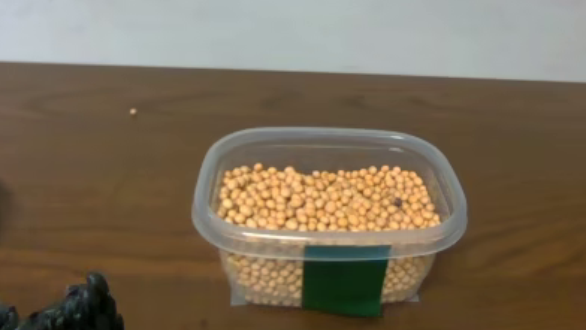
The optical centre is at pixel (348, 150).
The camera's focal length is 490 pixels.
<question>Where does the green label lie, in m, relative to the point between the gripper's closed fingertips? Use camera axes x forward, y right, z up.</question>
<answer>(0.174, -0.003, -0.038)</answer>
